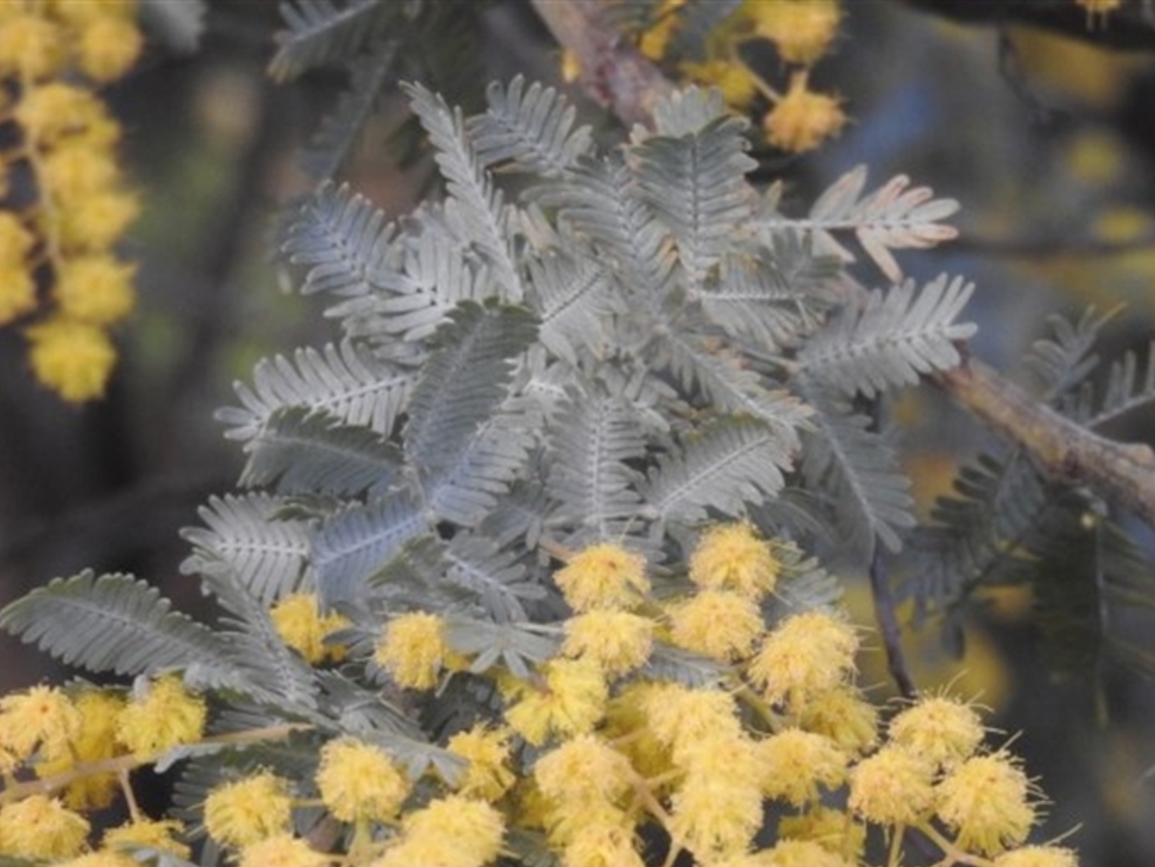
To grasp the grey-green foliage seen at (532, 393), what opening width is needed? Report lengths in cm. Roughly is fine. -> Approximately 5 centimetres.
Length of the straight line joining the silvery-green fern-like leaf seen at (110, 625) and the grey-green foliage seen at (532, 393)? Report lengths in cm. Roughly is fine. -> Approximately 3 centimetres.
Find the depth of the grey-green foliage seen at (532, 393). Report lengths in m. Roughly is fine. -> Approximately 0.25 metres.
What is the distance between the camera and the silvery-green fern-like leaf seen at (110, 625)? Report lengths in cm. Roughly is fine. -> Approximately 24 centimetres.
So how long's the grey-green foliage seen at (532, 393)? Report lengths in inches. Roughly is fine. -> Approximately 3 inches.
